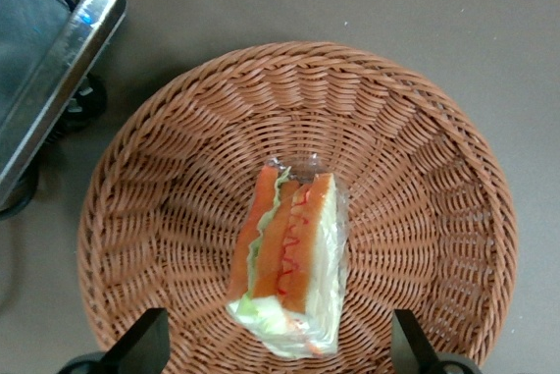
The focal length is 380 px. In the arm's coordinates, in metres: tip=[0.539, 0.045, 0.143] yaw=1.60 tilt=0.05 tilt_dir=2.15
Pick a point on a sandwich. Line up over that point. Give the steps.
Sandwich: pixel (286, 259)
Going straight down, the gripper lands at: (283, 309)
Error right in the picture ≈ 0.001 m
Error up in the picture ≈ 0.016 m
Picture right, in the arm's axes = (cos(yaw), sin(yaw)) = (cos(1.60), sin(1.60)) = (-0.029, 1.000)
Picture up, in the arm's axes = (-sin(yaw), cos(yaw)) = (-1.000, -0.029)
Move = error right × picture right + error up × picture up = 0.001 × (-0.029, 1.000) + 0.016 × (-1.000, -0.029) = (-0.016, 0.001) m
Target = tip + move = (0.539, 0.045) + (-0.016, 0.001) = (0.523, 0.046) m
Distance to move = √((-0.016)² + 0.001²) = 0.016 m
Lined up before the move (within 0.02 m)? 0.016 < 0.02, so yes
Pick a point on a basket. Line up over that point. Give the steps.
Basket: pixel (417, 150)
Going straight down, the gripper lands at: (283, 309)
Error right in the picture ≈ 0.095 m
Error up in the picture ≈ 0.067 m
Picture right, in the arm's axes = (cos(yaw), sin(yaw)) = (cos(1.60), sin(1.60)) = (-0.029, 1.000)
Picture up, in the arm's axes = (-sin(yaw), cos(yaw)) = (-1.000, -0.029)
Move = error right × picture right + error up × picture up = 0.095 × (-0.029, 1.000) + 0.067 × (-1.000, -0.029) = (-0.070, 0.093) m
Target = tip + move = (0.539, 0.045) + (-0.070, 0.093) = (0.469, 0.138) m
Distance to move = √((-0.070)² + 0.093²) = 0.116 m
Lined up before the move (within 0.02 m)? 0.116 ≥ 0.02, so no
